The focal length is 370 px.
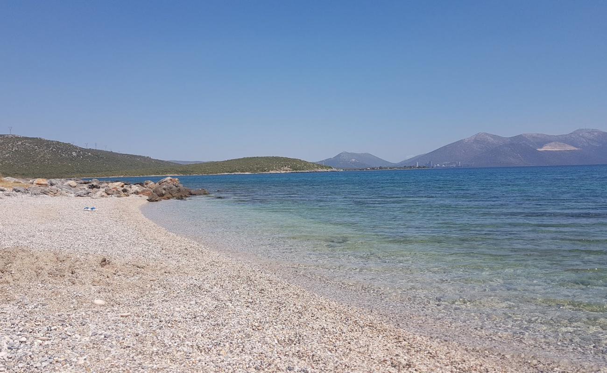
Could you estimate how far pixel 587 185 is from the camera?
44938mm

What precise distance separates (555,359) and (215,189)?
6162cm

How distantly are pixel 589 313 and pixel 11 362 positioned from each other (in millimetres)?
9819

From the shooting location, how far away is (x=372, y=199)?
117 ft

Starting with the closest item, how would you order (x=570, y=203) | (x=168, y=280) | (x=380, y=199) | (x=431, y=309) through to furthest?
1. (x=431, y=309)
2. (x=168, y=280)
3. (x=570, y=203)
4. (x=380, y=199)

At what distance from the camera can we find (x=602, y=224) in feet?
56.4

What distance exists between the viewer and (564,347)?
6.15 meters

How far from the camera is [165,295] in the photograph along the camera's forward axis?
7973 mm

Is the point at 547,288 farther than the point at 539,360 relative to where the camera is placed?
Yes

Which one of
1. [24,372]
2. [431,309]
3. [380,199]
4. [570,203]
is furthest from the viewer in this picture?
[380,199]

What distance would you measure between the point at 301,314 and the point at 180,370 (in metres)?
2.93

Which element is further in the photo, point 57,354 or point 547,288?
point 547,288

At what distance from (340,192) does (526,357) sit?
4395cm

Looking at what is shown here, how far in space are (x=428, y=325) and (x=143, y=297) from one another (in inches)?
230

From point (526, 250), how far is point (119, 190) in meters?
44.1

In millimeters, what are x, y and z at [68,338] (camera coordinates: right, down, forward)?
(-3495, 2264, 5500)

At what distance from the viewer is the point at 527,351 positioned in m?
6.05

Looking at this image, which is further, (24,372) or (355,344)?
(355,344)

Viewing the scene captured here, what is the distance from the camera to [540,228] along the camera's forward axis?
1694 cm

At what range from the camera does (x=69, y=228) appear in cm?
1708

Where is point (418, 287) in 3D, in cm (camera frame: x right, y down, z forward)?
(288, 254, 923)

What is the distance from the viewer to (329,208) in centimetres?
2939

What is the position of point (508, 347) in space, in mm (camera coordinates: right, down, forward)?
(3450, 2704, 6207)
